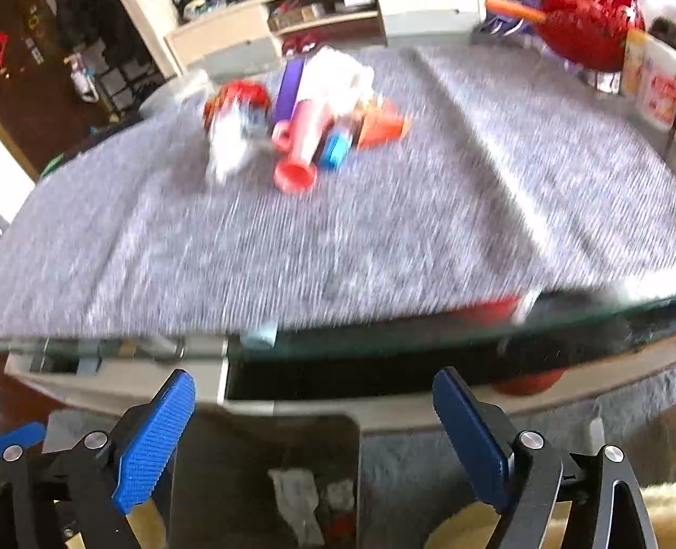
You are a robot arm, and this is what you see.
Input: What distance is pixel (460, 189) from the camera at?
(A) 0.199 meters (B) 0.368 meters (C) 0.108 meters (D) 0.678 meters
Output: (A)
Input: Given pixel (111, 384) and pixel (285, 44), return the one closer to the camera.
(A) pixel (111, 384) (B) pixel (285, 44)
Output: (A)
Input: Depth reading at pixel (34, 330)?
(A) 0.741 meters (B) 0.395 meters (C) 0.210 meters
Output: (C)
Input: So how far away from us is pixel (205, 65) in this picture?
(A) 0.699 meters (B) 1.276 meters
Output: (B)
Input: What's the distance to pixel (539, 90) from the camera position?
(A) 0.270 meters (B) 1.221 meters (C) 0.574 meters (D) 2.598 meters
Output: (A)
